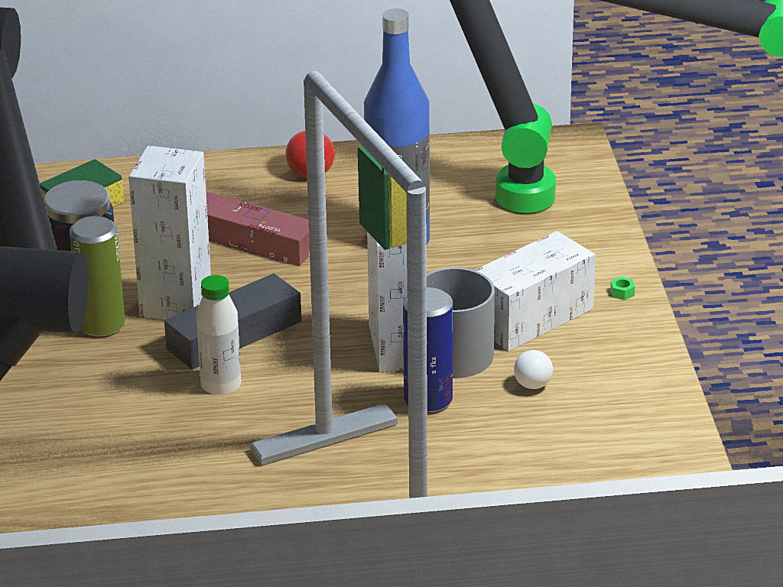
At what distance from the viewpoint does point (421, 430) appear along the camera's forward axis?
99.21 inches

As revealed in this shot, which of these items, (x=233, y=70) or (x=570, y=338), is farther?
(x=233, y=70)

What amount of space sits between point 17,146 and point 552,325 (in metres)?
0.674

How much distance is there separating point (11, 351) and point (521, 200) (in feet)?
2.857

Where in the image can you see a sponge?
(381, 203)

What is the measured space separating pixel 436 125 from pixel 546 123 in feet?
1.666

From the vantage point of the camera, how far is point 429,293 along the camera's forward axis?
278.0 cm

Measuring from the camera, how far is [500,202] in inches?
124.67

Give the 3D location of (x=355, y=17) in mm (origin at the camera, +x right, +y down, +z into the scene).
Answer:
(-48, -372, 3510)

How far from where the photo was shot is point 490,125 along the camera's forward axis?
363.1 cm

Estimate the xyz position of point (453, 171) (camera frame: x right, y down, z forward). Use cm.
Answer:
(7.8, -15.2, 324.3)

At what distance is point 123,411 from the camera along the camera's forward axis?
283.7 centimetres

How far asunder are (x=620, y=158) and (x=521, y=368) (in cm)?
171.8

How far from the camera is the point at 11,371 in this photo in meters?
2.901

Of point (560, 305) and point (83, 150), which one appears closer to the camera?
point (560, 305)

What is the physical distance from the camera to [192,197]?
2900 mm

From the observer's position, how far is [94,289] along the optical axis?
9.557 feet

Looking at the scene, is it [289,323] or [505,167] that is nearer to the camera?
[289,323]
